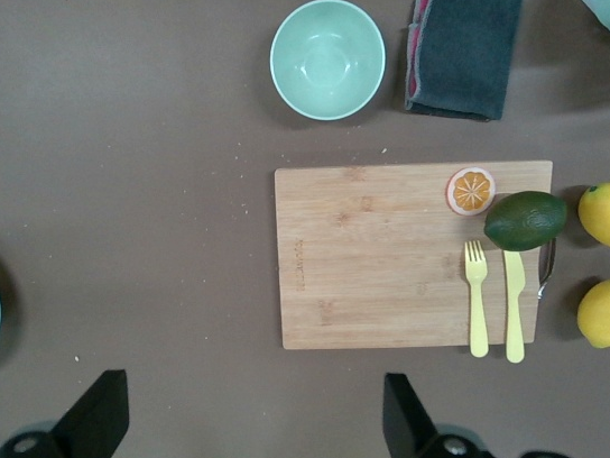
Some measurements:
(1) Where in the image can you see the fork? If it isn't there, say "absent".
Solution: (478, 296)
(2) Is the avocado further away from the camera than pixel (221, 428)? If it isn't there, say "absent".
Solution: No
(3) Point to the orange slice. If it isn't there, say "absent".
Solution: (470, 191)
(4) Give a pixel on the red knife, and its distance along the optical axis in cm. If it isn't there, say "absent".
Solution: absent
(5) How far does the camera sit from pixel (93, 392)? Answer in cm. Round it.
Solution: 13
